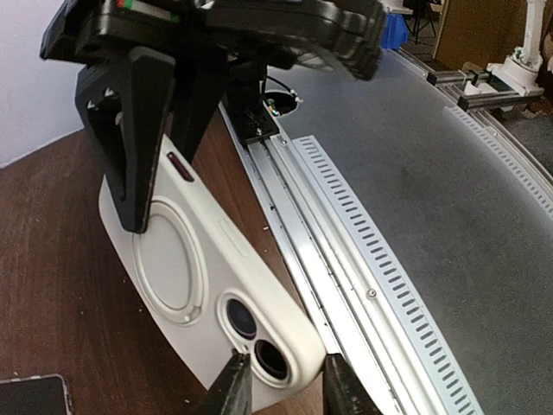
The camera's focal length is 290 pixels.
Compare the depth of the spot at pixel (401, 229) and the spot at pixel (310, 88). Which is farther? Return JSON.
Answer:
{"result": "spot at pixel (310, 88)"}
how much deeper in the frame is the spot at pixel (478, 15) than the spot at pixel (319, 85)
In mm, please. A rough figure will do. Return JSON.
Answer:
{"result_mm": 1158}
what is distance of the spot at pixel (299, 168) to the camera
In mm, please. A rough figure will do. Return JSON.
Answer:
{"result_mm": 432}
